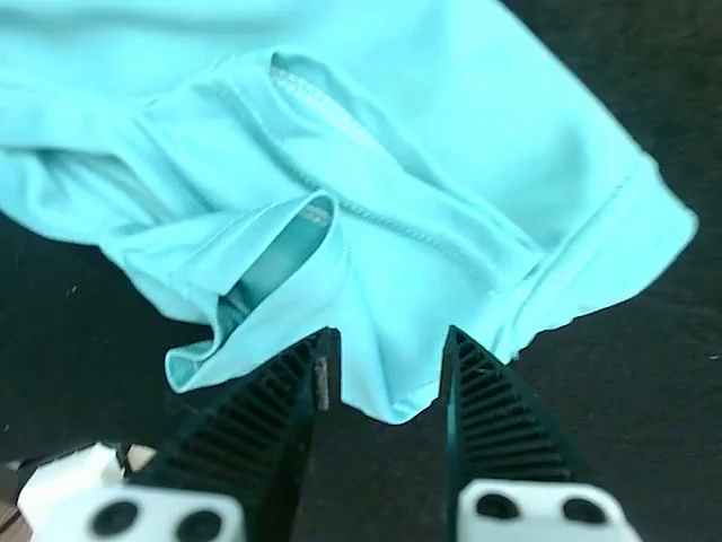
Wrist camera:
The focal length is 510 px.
Q1. pixel (399, 518) or pixel (262, 393) nearer to camera
A1. pixel (262, 393)

Q2. pixel (300, 403) or pixel (151, 479) nearer to camera
A2. pixel (151, 479)

Q3. pixel (334, 507) or pixel (715, 188) nearer to camera
A3. pixel (715, 188)

Q4. Measure the straight-line distance from pixel (262, 393) to pixel (334, 507). In mm, please.
A4. about 196 millimeters

